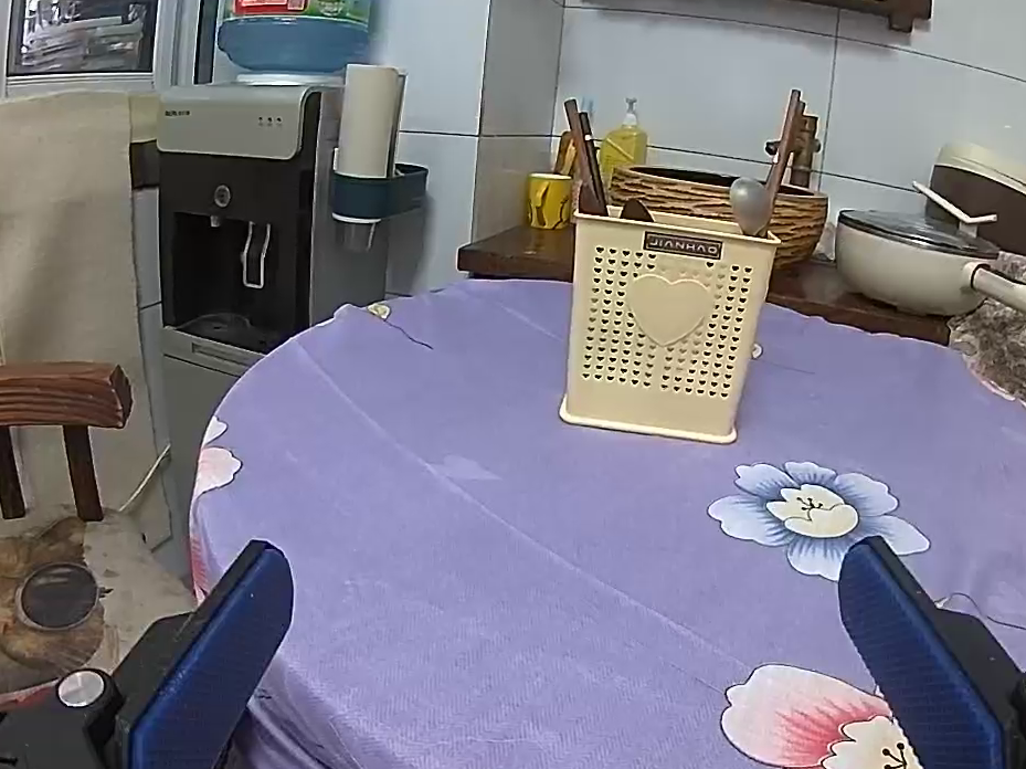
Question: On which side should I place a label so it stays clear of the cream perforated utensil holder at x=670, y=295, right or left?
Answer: Left

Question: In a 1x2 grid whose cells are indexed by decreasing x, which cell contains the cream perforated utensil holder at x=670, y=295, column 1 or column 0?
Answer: Column 0

